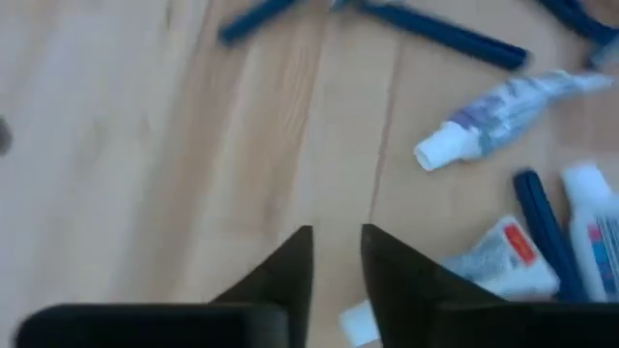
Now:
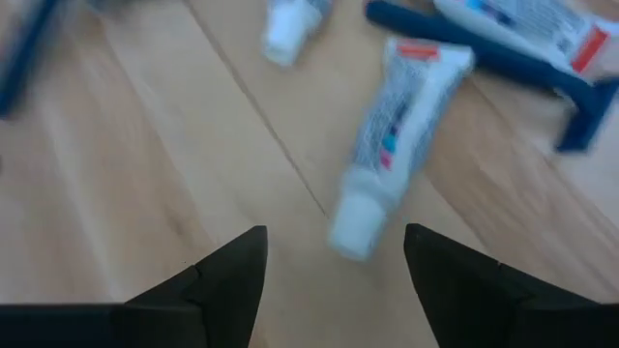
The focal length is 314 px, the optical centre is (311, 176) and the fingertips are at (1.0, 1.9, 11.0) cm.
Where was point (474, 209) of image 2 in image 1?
out of view
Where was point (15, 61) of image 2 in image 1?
[262, 6]
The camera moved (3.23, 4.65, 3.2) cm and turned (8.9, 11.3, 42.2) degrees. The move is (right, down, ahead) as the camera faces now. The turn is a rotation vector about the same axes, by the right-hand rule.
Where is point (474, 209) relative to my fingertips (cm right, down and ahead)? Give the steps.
Same point in image 1: out of view, so can't triangulate
Estimated depth ~ 12.6 cm
Right of the camera = (x - centre x) * depth / focal length = (474 - 311) * 12.6 / 314 = 6.5 cm
Down from the camera = (y - centre y) * depth / focal length = (209 - 176) * 12.6 / 314 = 1.3 cm
From the fingertips = (right, down, depth) - fingertips = (6.5, 1.3, 12.6) - (1.0, 1.9, 11.0) = (5.5, -0.6, 1.6) cm
Between the fingers? no
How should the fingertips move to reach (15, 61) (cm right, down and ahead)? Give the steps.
Same point in image 1: (262, 6)
Lens distortion: small
Without the rotation = (262, 6) rotated by (-8.9, -11.3, -42.2) degrees = (116, 149)
Parallax in x = 116 - 15 = 101 px
Pixels from centre = 116 - 311 = -195 px
Depth = (focal length * move right - pixels from centre * move ahead) / parallax = (314 * 3.23 - (-195) * 3.2) / 101 = (1014.22 - (-624)) / 101 = 1638.22 / 101 = 16.2 cm
Right of the camera ~ -15.5 cm
Down from the camera ~ -6.0 cm
From the fingertips = (right, down, depth) - fingertips = (-15.5, -6.0, 16.2) - (1.0, 1.9, 11.0) = (-16.5, -7.9, 5.2) cm
Between the fingers? no
